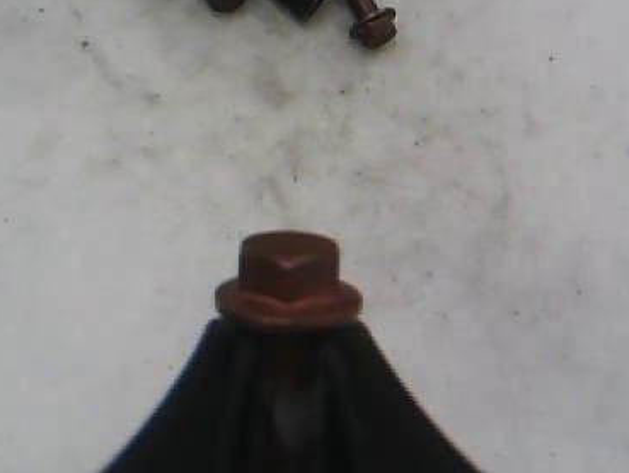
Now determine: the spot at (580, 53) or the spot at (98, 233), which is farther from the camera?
the spot at (580, 53)

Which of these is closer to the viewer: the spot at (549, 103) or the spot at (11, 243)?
the spot at (11, 243)

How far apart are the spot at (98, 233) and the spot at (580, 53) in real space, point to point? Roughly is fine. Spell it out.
two hundred twelve millimetres

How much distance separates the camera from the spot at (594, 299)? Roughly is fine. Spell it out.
three hundred thirty-six millimetres

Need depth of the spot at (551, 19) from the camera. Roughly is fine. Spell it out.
three hundred fifty-three millimetres

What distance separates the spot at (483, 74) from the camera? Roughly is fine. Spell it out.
three hundred forty-two millimetres

